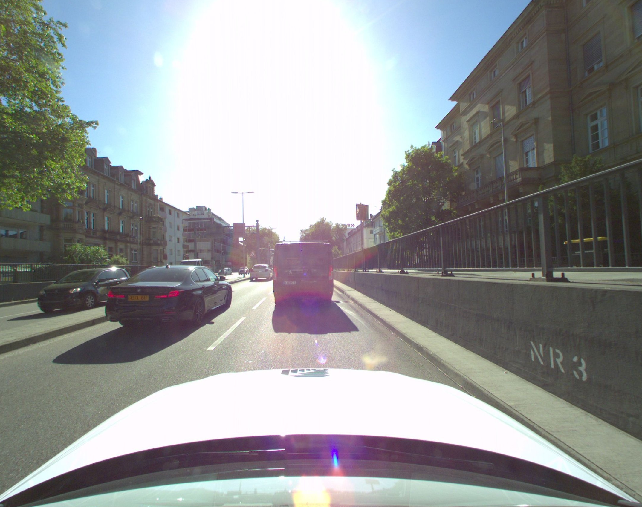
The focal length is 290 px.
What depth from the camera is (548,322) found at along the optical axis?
3023 millimetres

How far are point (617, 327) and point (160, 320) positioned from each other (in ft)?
20.3

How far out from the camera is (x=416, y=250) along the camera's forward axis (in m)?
7.25

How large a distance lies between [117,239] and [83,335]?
1684 inches

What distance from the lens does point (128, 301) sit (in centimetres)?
543

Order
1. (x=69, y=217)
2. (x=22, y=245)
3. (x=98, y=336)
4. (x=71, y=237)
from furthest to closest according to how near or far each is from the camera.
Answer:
(x=69, y=217)
(x=71, y=237)
(x=22, y=245)
(x=98, y=336)

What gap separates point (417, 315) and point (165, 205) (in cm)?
6113

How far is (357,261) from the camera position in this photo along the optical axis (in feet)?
49.3

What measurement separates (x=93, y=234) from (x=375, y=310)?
4243cm

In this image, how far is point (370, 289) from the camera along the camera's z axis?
34.8 ft

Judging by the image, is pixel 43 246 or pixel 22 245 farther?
pixel 43 246

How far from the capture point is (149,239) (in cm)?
4846

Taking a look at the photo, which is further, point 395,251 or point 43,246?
point 43,246

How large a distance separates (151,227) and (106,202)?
8886 millimetres

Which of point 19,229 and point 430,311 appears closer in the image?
point 430,311

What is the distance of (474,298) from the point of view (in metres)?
4.25

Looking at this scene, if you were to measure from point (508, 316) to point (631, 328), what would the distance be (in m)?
1.30

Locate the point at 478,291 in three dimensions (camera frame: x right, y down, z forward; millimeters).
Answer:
(2162, 517, 4148)

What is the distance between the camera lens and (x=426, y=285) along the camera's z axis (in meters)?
5.82

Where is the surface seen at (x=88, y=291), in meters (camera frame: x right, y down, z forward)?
(-8.42, 1.35, 9.92)

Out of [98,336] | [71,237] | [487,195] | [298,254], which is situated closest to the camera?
[98,336]

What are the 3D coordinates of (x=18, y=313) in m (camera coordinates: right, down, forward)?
(-11.15, 2.19, 9.91)

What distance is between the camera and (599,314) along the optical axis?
2.52 meters
